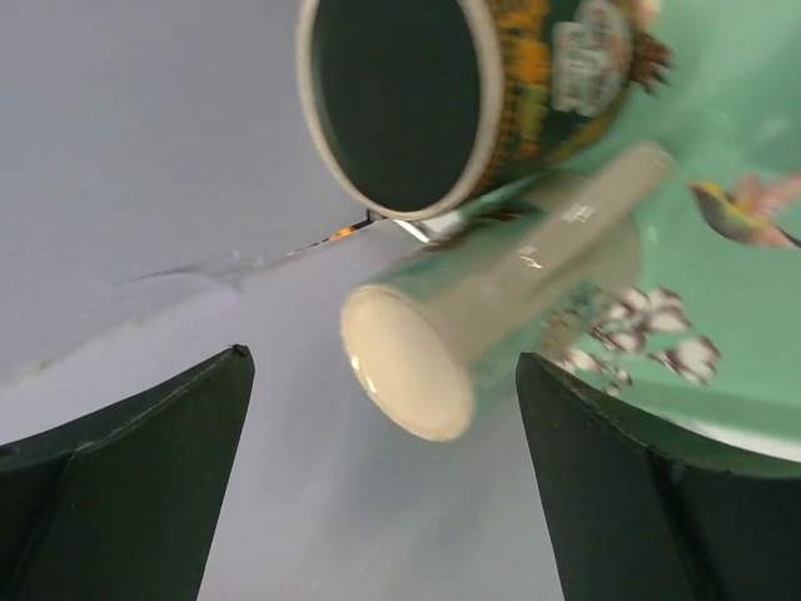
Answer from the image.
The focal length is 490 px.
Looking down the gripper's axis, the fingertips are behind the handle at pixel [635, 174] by 76 millimeters.
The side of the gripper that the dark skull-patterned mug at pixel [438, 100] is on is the right.
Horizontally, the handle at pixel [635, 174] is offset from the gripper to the right.
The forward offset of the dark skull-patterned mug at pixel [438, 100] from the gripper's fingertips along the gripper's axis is 80 millimeters.
